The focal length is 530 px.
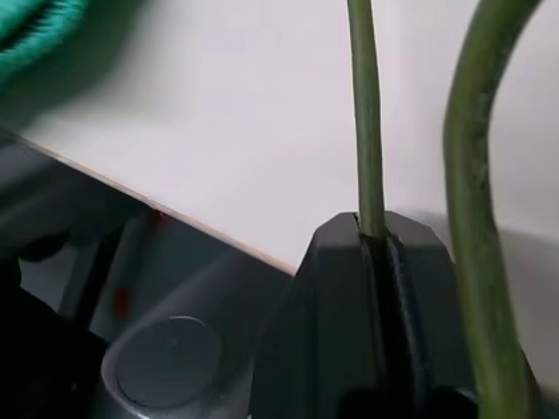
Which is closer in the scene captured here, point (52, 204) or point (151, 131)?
point (151, 131)

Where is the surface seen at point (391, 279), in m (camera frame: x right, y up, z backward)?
(0.015, -0.009, -0.069)

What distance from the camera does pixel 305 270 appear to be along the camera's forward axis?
0.235ft

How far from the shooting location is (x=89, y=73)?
0.159 metres

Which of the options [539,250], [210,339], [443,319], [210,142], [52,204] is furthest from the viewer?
[52,204]

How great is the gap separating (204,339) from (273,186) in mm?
179

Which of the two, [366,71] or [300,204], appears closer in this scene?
[366,71]

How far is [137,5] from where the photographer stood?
0.153m

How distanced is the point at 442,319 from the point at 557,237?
5.6 centimetres

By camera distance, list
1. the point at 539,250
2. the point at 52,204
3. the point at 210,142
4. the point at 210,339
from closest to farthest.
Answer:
the point at 539,250
the point at 210,142
the point at 210,339
the point at 52,204

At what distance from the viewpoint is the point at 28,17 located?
15.0cm

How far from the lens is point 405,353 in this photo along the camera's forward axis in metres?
0.063

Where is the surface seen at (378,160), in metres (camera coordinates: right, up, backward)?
(0.016, 0.008, -0.083)

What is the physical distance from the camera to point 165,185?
0.149 metres

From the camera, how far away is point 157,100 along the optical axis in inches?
5.91

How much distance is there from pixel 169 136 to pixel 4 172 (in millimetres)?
323

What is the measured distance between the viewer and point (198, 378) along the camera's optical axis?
279 mm

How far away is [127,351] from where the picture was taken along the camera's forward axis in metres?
0.287

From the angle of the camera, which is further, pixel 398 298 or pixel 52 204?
pixel 52 204

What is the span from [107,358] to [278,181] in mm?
198

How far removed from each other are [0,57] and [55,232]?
0.293 m

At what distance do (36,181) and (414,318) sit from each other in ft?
1.348

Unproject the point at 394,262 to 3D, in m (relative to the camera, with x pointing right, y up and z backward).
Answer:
(0.016, -0.007, -0.071)
